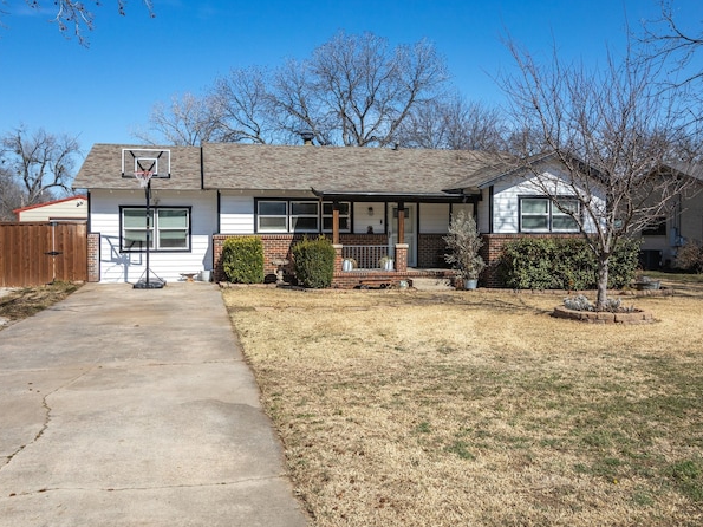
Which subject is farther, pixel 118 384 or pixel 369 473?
pixel 118 384

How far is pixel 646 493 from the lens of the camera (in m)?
3.63

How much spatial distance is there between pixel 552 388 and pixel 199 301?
8967mm

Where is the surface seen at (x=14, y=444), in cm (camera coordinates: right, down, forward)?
(-242, 130, 443)

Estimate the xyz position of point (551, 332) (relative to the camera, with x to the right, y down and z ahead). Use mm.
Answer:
(3134, 1084, 9543)

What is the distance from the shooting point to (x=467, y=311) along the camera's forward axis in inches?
477

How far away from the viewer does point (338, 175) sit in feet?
64.2

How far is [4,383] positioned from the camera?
6.22 m

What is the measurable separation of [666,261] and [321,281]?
16.3 m

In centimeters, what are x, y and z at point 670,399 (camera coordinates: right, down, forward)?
(297, 127, 565)

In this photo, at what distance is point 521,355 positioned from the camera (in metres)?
7.82

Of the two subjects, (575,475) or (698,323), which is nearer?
(575,475)

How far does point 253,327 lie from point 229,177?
9.65m

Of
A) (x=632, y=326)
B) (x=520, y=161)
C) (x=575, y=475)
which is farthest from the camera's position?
(x=520, y=161)

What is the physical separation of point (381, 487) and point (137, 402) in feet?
9.28

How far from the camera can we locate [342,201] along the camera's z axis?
19.0 meters

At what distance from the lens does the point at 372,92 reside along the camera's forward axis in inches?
1486

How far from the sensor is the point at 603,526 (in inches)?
127

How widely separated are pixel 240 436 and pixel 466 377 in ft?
9.30

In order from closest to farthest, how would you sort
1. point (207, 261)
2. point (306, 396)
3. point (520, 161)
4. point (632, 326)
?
point (306, 396)
point (632, 326)
point (520, 161)
point (207, 261)

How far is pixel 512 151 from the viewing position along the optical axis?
46.3 ft

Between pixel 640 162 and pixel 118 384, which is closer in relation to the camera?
pixel 118 384

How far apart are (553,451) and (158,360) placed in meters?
4.81
